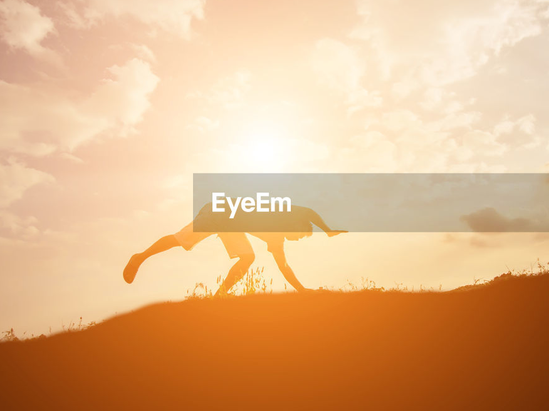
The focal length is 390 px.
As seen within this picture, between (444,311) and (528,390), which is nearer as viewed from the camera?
(528,390)

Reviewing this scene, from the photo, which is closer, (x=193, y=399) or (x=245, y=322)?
(x=193, y=399)

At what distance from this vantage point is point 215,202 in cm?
995

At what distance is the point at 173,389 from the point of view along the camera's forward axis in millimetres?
6603

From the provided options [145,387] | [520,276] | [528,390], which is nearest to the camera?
[528,390]

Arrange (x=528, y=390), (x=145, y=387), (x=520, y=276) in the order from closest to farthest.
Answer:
1. (x=528, y=390)
2. (x=145, y=387)
3. (x=520, y=276)

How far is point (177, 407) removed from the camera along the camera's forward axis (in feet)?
20.4

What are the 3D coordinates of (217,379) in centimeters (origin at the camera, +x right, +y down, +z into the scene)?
(-92, 289, 663)

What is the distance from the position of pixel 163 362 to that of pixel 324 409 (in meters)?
3.11

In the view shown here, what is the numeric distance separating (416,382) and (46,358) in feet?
23.3

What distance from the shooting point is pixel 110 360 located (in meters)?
7.62

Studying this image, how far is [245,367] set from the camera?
6.78 metres

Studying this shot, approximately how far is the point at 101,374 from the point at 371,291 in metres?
5.58

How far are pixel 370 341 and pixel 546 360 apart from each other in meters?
2.93

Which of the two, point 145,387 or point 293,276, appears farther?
point 293,276

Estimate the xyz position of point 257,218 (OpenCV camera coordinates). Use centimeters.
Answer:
(-39, 33, 965)

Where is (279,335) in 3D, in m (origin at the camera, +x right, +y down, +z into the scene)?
(0.13, 2.47, 7.42)

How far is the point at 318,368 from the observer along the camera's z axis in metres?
6.56

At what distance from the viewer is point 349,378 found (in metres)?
6.28

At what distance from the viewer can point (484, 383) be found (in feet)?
19.4

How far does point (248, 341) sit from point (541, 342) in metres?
5.26

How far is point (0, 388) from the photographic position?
25.3 ft

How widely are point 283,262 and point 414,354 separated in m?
3.65
